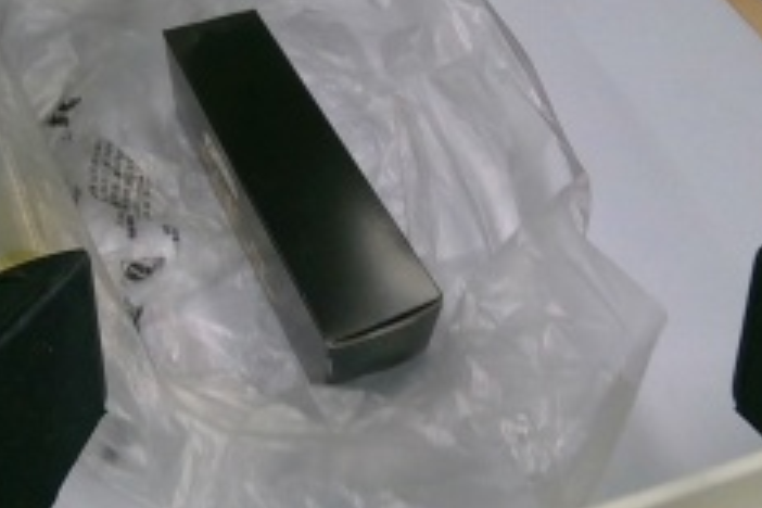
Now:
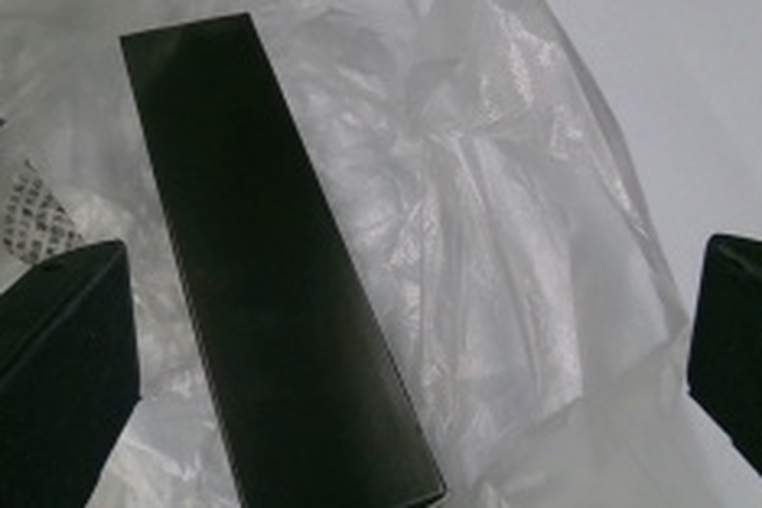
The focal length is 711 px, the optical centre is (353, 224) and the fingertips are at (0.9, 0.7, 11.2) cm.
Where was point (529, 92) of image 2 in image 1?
[468, 41]
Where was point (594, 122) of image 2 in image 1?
[513, 56]
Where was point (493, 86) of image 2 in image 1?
[444, 40]
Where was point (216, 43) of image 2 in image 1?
[234, 32]
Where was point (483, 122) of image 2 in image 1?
[440, 64]
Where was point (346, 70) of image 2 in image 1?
[325, 53]
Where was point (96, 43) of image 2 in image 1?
[140, 39]
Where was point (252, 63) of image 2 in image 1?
[264, 43]
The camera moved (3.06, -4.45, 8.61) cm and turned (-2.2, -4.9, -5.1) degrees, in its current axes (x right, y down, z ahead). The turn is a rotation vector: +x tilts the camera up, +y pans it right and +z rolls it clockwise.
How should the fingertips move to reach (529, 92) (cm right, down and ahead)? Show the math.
Match in image 1: (468, 41)
Lens distortion: small
Corrected for the turn = (468, 41) rotated by (2.2, 4.9, 5.1) degrees = (551, 22)
Disparity in y = 22 - 92 = -70 px
Pixels from centre = 22 - 224 = -202 px
Depth = (focal length × move down - pixels from centre × move ahead) / disparity = (711 × (-4.45) - (-202) × 8.61) / (-70) = (-3163.95 - (-1739.22)) / (-70) = -1424.73 / (-70) = 20.4 cm
Right of the camera = (x - centre x) × depth / focal length = (529 - 353) × 20.4 / 711 = 5.0 cm
Down from the camera = (y - centre y) × depth / focal length = (92 - 224) × 20.4 / 711 = -3.8 cm
Offset = (right, down, depth) - fingertips = (5.0, -3.8, 20.4) - (0.9, 0.7, 11.2) = (4.1, -4.5, 9.2) cm
If I closed now, would that point be between the fingertips? no
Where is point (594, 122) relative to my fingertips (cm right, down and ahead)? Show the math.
Match in image 1: (513, 56)
Lens distortion: small
Corrected for the turn = (513, 56) rotated by (2.2, 4.9, 5.1) degrees = (596, 41)
Disparity in y = 41 - 122 = -81 px
Pixels from centre = 41 - 224 = -183 px
Depth = (focal length × move down - pixels from centre × move ahead) / disparity = (711 × (-4.45) - (-183) × 8.61) / (-81) = (-3163.95 - (-1575.63)) / (-81) = -1588.32 / (-81) = 19.6 cm
Right of the camera = (x - centre x) × depth / focal length = (594 - 353) × 19.6 / 711 = 6.6 cm
Down from the camera = (y - centre y) × depth / focal length = (122 - 224) × 19.6 / 711 = -2.8 cm
Offset = (right, down, depth) - fingertips = (6.6, -2.8, 19.6) - (0.9, 0.7, 11.2) = (5.7, -3.5, 8.4) cm
If I closed now, would that point be between the fingertips? no
